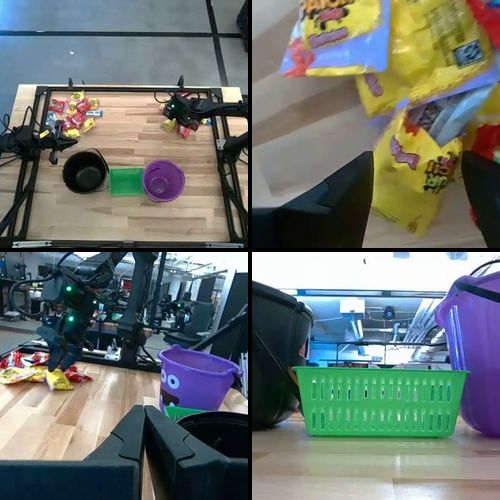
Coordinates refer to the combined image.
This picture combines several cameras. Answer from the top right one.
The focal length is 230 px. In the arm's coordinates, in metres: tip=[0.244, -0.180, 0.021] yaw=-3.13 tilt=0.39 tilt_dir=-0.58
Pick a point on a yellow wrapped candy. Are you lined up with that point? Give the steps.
Yellow wrapped candy: pixel (421, 169)
Where the gripper would land: (422, 160)
Offset right in the picture ≈ 0.001 m
Offset up in the picture ≈ -0.004 m
Picture right, in the arm's axes = (cos(yaw), sin(yaw)) = (cos(-3.13), sin(-3.13)) = (-1.000, -0.012)
Picture up, in the arm's axes = (-sin(yaw), cos(yaw)) = (0.012, -1.000)
Move = offset right × picture right + offset up × picture up = 0.001 × (-1.000, -0.012) + (-0.004) × (0.012, -1.000) = (-0.001, 0.004) m
Goal = tip + move = (0.244, -0.180) + (-0.001, 0.004) = (0.243, -0.176) m
Distance to move = √((-0.001)² + 0.004²) = 0.004 m
Lined up (within 0.02 m)? 0.004 < 0.02, so yes
